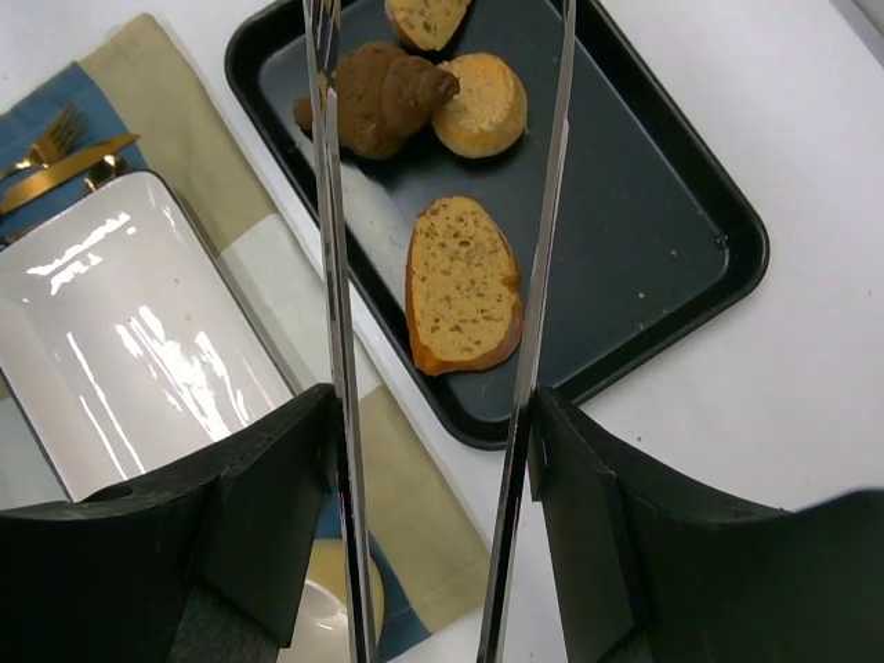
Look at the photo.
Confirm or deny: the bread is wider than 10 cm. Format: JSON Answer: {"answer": false}
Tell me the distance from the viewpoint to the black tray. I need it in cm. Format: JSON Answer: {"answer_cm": 36.8}
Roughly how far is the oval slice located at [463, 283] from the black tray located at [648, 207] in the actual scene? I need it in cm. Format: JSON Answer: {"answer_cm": 14.1}
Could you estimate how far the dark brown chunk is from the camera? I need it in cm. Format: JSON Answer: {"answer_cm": 32.9}
